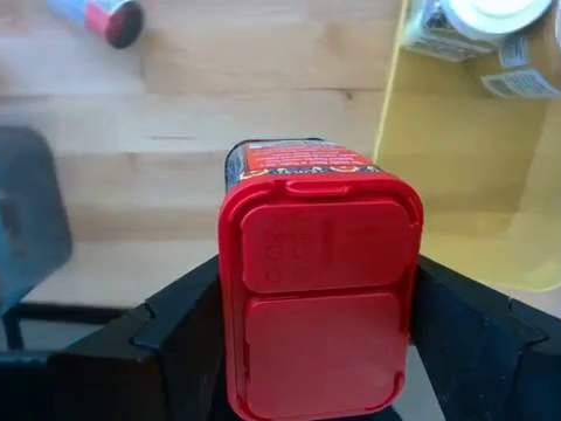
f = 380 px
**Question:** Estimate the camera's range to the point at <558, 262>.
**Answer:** ~231 millimeters

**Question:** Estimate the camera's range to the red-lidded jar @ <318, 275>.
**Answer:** ~85 millimeters

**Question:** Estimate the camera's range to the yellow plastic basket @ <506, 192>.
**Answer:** ~268 millimeters

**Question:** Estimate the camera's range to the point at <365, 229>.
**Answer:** ~82 millimeters

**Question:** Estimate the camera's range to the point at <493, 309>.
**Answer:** ~70 millimeters

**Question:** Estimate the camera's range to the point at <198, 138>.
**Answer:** ~298 millimeters

